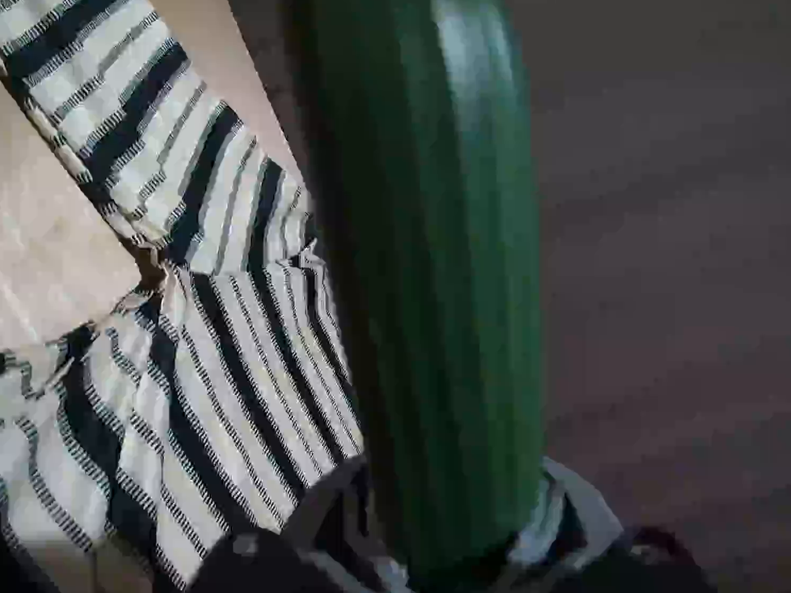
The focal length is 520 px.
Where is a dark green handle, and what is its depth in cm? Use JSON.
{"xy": [402, 50], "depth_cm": 5.4}
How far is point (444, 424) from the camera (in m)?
0.072
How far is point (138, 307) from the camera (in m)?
0.220
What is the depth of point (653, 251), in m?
1.043
